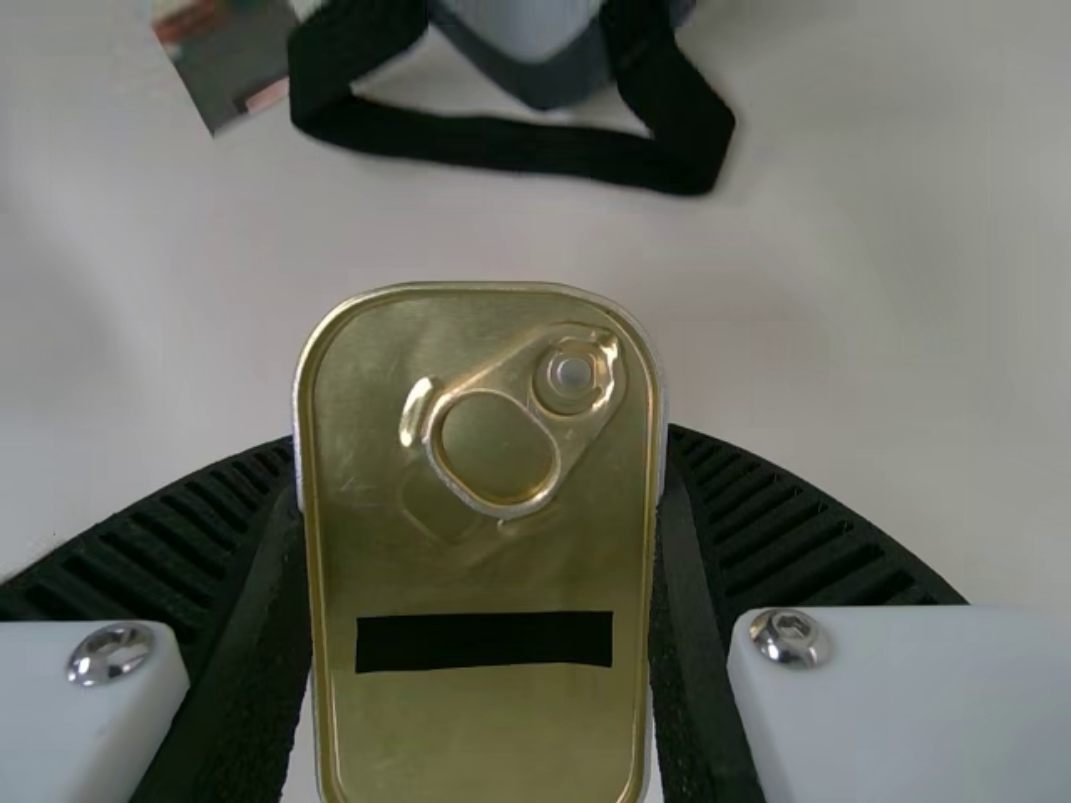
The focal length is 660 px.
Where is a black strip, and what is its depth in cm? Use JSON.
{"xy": [487, 643], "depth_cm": 9.9}
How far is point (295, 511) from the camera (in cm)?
9.4
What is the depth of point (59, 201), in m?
0.28
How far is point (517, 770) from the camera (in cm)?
10.0
